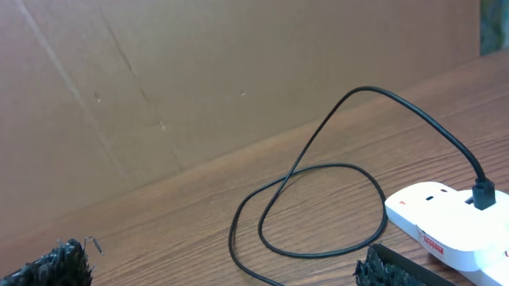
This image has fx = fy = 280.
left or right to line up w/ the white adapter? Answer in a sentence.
For alignment with the white adapter, the direction of travel is right.

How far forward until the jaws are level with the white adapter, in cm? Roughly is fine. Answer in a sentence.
The gripper's remaining advance to be level with the white adapter is 10 cm.

